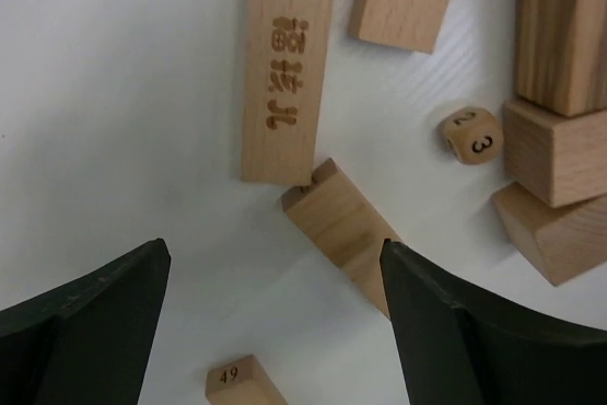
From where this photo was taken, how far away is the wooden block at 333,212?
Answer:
Depth: 15 cm.
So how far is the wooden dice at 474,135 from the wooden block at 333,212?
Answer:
About 5 cm apart.
